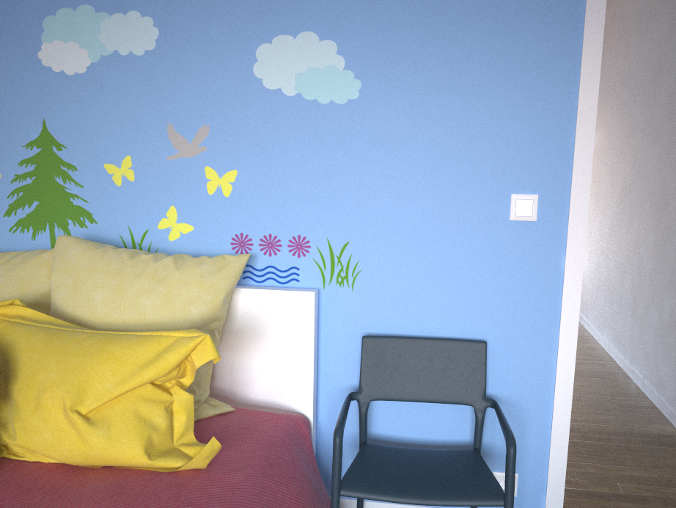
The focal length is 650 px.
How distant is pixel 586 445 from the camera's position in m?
2.86

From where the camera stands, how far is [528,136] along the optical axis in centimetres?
196

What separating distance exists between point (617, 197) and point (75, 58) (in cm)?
474

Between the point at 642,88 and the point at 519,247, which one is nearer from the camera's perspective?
the point at 519,247

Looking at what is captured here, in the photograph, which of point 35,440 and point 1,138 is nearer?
point 35,440

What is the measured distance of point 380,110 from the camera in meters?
2.03

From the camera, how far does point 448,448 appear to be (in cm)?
211

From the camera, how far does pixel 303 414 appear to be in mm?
2093

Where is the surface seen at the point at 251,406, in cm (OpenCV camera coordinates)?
(-28, 50, 212)

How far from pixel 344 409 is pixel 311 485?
9.2 inches

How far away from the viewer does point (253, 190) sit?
6.97 feet

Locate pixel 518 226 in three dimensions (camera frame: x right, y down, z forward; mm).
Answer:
(556, -84, 1994)

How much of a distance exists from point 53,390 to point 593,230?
592cm

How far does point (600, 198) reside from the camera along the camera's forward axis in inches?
246

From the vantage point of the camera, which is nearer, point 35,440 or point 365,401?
point 35,440

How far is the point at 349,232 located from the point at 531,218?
567 mm

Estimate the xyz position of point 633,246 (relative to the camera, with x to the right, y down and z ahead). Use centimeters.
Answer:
(230, -6, 502)

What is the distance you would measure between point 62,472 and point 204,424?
1.33 feet

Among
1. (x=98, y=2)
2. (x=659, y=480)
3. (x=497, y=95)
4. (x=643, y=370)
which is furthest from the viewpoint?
(x=643, y=370)

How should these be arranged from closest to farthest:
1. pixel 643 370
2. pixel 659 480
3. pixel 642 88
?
pixel 659 480, pixel 643 370, pixel 642 88

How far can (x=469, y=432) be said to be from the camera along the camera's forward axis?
6.87 feet

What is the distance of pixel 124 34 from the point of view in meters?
2.14

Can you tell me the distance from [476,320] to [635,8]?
451 centimetres
